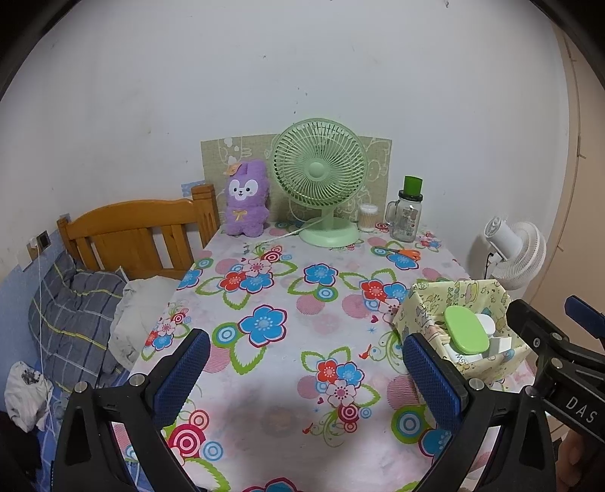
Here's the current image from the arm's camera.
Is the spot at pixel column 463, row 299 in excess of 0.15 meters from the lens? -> yep
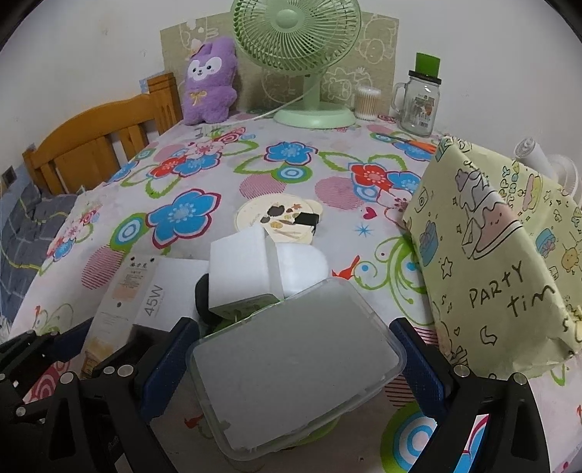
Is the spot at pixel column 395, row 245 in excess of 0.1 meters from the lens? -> yep
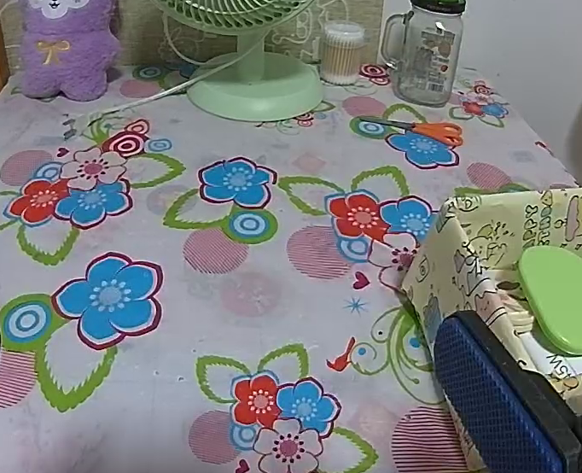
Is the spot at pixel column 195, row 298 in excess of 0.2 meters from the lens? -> yep
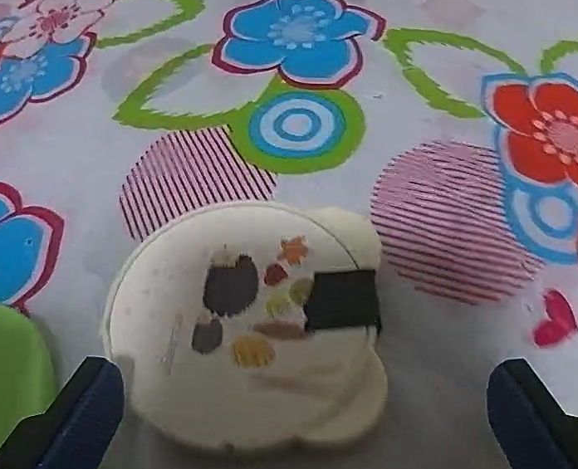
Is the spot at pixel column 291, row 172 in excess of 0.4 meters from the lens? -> nope
